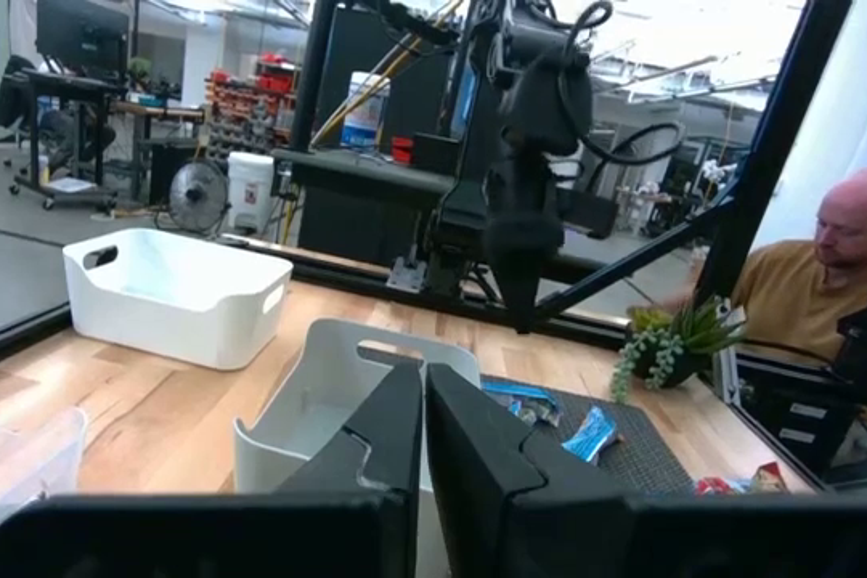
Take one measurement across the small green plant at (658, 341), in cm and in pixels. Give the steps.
True size ≈ 18.3 cm
Edge pixels: (615, 367), (720, 306)
Apparent size = sqrt((720 - 615)^2 + (367 - 306)^2) = 121 px
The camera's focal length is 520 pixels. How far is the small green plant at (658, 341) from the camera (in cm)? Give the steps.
Depth = focal length * true size / apparent size = 520 * 18.3 / 121 = 78.6 cm
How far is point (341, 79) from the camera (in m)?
1.900
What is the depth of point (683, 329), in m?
0.778
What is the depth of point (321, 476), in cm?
6.1
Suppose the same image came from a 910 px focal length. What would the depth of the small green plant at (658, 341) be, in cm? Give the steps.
Depth = focal length * true size / apparent size = 910 * 18.3 / 121 = 137.6 cm
